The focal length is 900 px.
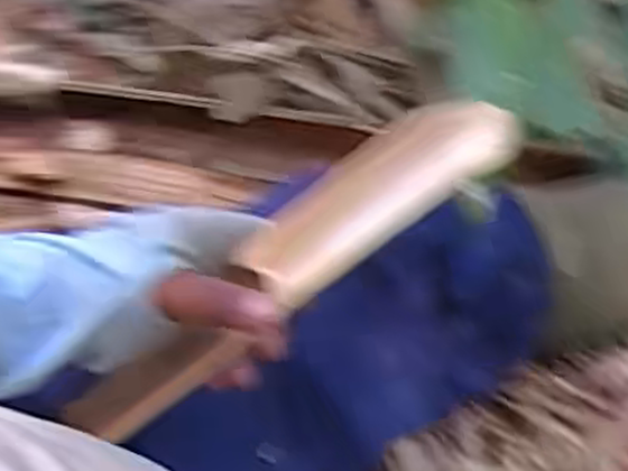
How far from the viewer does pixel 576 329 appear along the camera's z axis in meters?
0.731

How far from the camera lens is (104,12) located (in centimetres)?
88.4

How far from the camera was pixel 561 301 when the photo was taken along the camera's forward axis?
2.331ft

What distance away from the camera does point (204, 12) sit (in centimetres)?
88.7

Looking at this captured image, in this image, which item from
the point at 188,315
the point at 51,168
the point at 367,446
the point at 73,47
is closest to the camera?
the point at 188,315

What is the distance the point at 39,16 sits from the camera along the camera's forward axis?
887 millimetres

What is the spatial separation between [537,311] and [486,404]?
99mm

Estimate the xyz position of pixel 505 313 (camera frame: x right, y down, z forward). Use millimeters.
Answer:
(154, 63, 717)

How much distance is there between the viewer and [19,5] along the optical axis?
2.938 feet

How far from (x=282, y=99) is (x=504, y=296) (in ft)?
0.929

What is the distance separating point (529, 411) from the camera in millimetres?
758

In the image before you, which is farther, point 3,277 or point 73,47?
point 73,47

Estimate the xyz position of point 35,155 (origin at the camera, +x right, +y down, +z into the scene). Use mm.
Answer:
(-237, -68, 775)

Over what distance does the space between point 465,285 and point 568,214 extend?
140 millimetres

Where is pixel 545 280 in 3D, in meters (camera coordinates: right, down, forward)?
(0.181, 0.035, 0.693)

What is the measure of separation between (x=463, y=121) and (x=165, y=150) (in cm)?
44.6

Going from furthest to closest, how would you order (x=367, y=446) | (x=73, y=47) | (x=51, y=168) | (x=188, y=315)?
(x=73, y=47) > (x=51, y=168) > (x=367, y=446) > (x=188, y=315)

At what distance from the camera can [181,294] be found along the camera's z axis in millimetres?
431

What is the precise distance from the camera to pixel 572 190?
31.85 inches

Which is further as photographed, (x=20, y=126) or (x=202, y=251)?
(x=20, y=126)

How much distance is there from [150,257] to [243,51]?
0.399 meters

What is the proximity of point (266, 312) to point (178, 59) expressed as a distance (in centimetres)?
43.9

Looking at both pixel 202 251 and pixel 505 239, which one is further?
pixel 505 239
